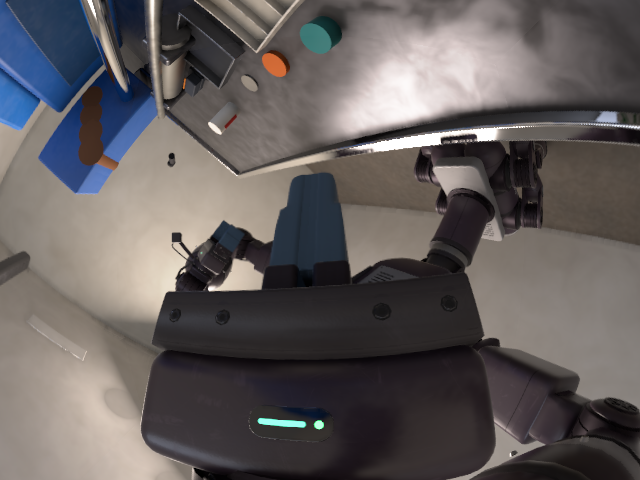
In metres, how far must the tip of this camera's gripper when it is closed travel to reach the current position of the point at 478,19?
0.277

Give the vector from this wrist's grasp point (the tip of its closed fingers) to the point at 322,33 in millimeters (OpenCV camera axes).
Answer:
(4, -265, 149)

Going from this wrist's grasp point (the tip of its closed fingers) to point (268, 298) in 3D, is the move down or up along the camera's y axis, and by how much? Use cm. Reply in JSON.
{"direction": "down", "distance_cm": 3.5}

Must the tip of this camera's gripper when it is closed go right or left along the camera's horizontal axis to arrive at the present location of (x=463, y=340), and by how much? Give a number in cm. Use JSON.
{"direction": "right", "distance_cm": 3.5}

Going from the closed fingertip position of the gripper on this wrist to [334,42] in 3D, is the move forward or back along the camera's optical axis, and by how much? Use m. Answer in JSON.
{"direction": "forward", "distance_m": 0.164}

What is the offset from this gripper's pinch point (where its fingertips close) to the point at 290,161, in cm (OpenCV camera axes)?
(-8.9, -22.0, 63.1)

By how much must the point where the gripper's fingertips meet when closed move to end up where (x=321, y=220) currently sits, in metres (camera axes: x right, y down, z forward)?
(0.001, 0.011, -0.036)

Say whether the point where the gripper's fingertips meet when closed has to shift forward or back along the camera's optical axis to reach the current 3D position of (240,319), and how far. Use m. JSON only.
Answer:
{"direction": "back", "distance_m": 0.064}

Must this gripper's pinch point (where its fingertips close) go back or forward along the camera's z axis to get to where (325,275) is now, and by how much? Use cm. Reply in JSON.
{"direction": "back", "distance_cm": 5.3}

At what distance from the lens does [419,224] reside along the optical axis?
2.215 meters

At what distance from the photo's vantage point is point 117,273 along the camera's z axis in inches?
80.27

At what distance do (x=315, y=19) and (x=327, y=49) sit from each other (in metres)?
0.051

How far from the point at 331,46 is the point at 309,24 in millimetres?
46

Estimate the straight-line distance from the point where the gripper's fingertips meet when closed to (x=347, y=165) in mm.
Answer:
2386

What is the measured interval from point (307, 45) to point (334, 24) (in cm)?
5.5

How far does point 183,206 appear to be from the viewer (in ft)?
7.632

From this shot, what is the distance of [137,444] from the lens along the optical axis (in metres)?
1.053

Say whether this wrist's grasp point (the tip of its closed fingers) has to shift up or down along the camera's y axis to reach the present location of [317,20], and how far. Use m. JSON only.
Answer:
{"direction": "up", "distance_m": 0.287}

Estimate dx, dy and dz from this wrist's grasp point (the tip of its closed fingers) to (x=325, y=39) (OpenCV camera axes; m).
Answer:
(0.008, -0.261, 0.157)

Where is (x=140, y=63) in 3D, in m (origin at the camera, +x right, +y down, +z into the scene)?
(-0.736, -0.724, 0.709)
